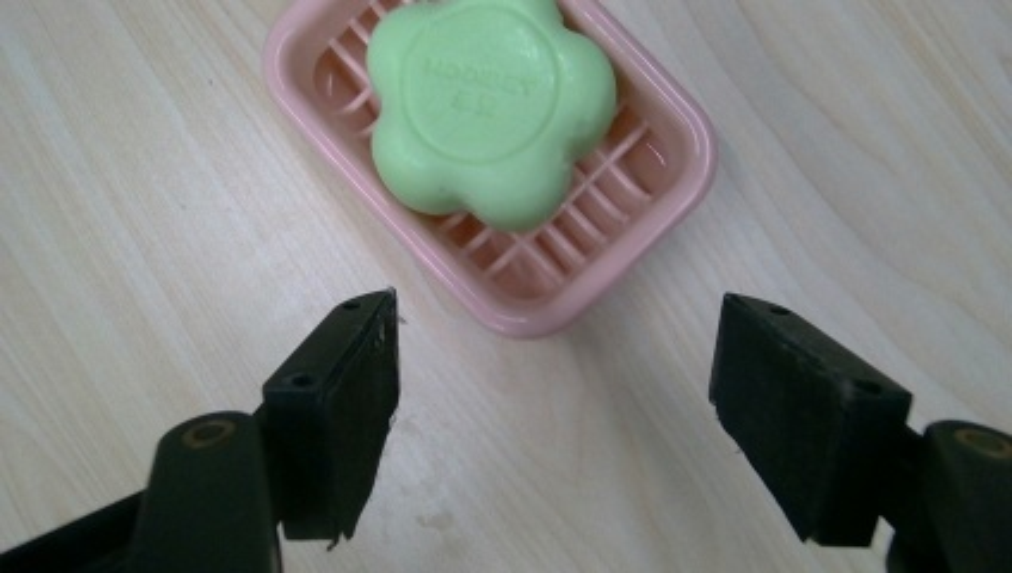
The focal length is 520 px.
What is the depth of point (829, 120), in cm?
16.6
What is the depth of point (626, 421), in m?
0.171
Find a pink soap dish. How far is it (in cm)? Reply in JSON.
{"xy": [526, 280], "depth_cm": 16.1}
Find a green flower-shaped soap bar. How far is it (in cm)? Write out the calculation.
Pixel: (492, 82)
Edge pixels: (380, 115), (612, 115)
Span in pixels = 612 - 380 = 232 px
Physical span: about 5.8 cm
Depth = focal length * physical span / span in pixels = 520 * 5.8 / 232 = 13.0 cm
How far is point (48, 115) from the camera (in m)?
0.189
